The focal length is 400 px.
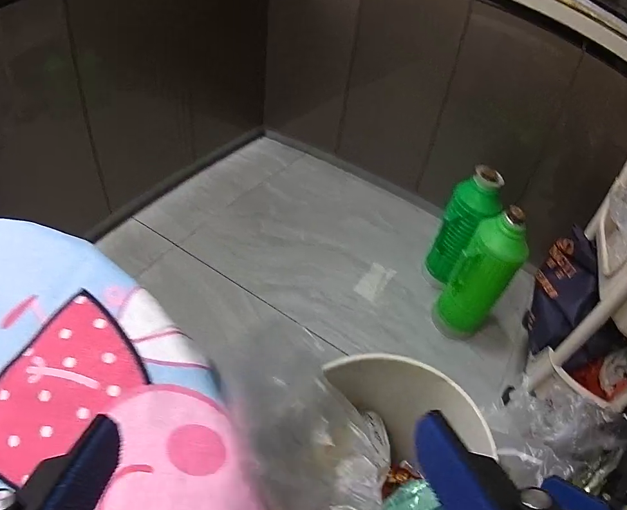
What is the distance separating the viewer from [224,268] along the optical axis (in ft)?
3.29

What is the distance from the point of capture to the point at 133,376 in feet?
0.61

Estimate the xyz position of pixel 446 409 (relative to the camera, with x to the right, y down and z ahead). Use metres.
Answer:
(0.125, 0.137, 0.328)

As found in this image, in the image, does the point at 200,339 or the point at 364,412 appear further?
the point at 200,339

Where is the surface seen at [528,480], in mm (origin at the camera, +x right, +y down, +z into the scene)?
(355, 336, 484)

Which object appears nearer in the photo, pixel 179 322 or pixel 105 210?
pixel 179 322

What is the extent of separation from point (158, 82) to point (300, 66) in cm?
48.7

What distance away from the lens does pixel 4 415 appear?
0.507 feet

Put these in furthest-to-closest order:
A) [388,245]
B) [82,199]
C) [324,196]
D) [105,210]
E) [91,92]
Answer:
[324,196]
[388,245]
[105,210]
[82,199]
[91,92]

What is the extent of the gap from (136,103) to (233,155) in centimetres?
50.5

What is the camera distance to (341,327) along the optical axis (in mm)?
924

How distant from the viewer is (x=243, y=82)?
1.23 meters

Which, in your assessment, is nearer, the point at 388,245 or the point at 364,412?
the point at 364,412

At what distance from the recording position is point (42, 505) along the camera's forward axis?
5.5 centimetres

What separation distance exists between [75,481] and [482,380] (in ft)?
3.15

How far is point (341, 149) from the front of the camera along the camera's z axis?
133.5 cm

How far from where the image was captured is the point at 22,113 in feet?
2.07

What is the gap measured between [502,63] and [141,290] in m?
1.02

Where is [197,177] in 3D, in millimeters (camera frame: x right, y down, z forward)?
(-378, -266, 1266)

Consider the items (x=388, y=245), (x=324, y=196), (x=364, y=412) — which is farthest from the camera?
(x=324, y=196)

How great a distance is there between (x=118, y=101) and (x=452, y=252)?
910mm

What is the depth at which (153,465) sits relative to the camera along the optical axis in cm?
15.5

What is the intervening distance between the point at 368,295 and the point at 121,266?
65.3 centimetres
